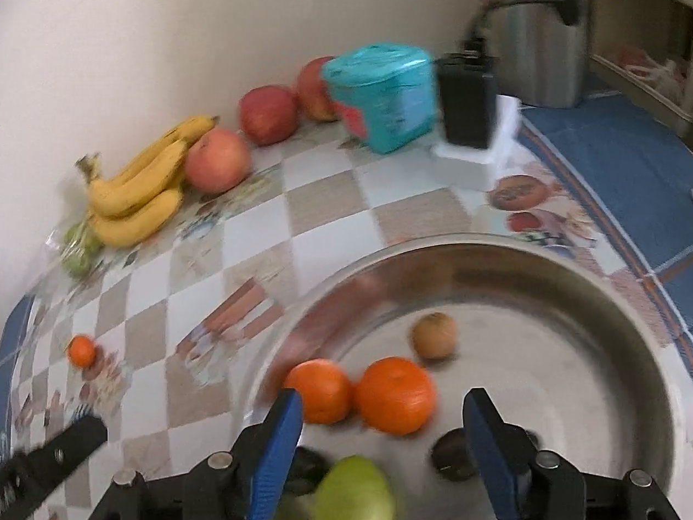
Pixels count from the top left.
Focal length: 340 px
- Does the steel basin at [557, 348] need moving right or left to be centred horizontally in the frame?
- left
- Horizontal direction for moving the steel basin at [557, 348] to the small brown fruit at [435, 334]? (left/right)
- left
- Horizontal direction for moving the blue cloth at [633, 175] to the small brown fruit at [435, 334]? (left/right)
- left
- Is the small brown fruit at [435, 334] over 1.2 cm across? Write 1 for yes and 0 for no.
- 1
